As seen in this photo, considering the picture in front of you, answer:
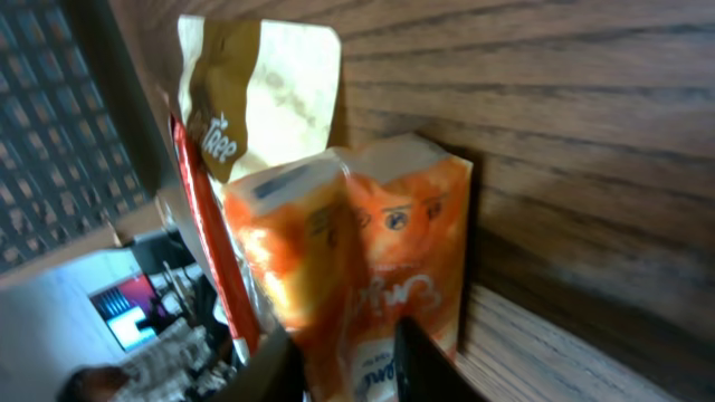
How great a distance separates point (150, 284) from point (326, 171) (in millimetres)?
2895

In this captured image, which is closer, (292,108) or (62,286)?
(292,108)

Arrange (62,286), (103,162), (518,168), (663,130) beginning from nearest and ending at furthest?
(663,130) → (518,168) → (103,162) → (62,286)

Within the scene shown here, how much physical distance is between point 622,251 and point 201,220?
16.0 cm

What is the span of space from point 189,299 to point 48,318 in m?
1.34

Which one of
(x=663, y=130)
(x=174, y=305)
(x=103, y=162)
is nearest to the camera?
(x=663, y=130)

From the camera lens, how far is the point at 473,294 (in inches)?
3.91

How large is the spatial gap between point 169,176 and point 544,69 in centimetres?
51.6

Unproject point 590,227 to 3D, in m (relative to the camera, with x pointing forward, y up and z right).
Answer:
(0.066, -0.005, 0.043)

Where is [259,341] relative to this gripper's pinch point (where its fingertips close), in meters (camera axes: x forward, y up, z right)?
(0.094, -0.039, -0.049)

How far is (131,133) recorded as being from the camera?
443 millimetres

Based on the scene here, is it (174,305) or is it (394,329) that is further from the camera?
(174,305)

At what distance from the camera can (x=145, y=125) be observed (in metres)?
0.45

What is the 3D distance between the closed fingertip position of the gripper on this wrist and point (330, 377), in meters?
0.02

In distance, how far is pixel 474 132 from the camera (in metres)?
0.08

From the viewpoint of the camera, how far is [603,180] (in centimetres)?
6.1

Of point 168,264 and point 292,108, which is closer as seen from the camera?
point 292,108

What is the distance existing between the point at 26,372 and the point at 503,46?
150.57 inches

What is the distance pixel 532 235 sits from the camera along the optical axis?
0.252 ft

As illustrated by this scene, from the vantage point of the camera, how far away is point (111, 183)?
1.437ft

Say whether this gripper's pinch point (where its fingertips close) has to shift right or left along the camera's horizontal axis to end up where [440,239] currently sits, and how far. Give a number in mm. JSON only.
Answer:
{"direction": "right", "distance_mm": 19}

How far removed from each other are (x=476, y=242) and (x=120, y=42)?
48.2cm

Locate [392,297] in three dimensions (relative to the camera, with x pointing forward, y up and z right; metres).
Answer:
(0.082, -0.022, 0.009)

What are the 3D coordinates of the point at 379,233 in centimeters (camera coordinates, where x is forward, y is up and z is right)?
(7.5, -0.7, 0.5)

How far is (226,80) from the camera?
149 mm

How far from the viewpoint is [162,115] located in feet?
1.32

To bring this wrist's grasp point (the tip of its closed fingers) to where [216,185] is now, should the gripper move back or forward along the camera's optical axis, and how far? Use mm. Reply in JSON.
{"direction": "forward", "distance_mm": 60}
